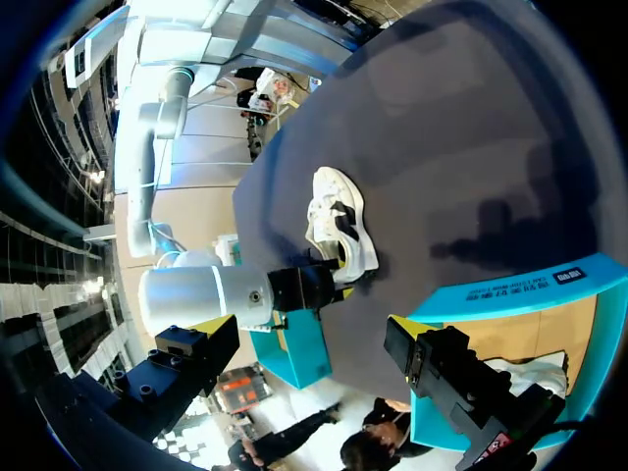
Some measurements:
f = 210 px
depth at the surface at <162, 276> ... 8.4 in
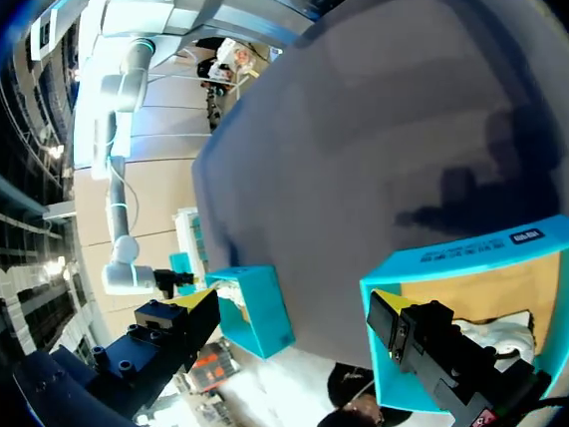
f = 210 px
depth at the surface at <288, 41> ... 28.8 in
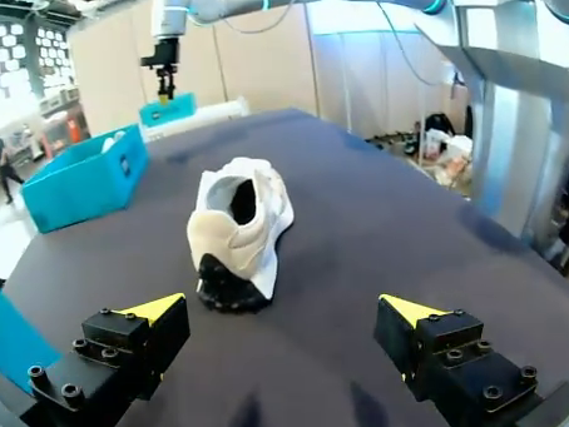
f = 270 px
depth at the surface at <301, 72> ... 83.3 in
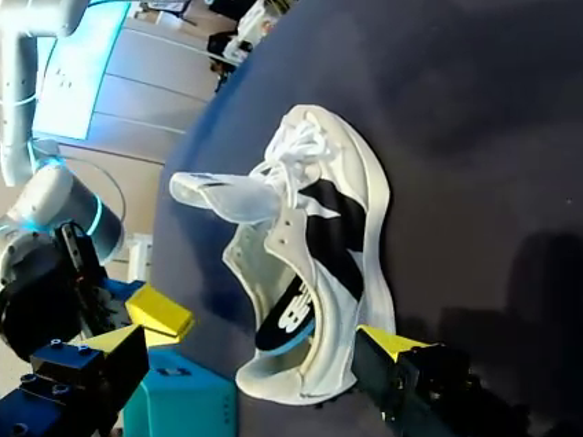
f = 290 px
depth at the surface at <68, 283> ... 6.8 in
